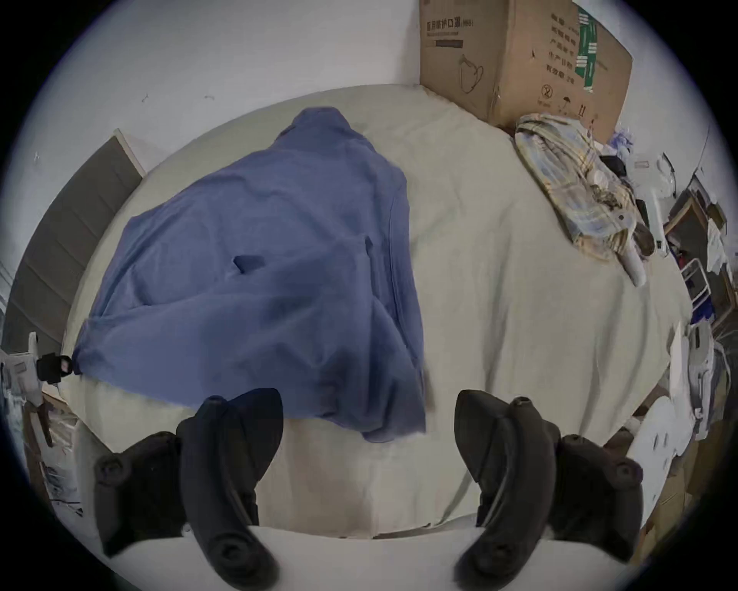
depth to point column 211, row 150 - 17 in
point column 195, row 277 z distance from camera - 9 in
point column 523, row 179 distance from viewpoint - 10 in
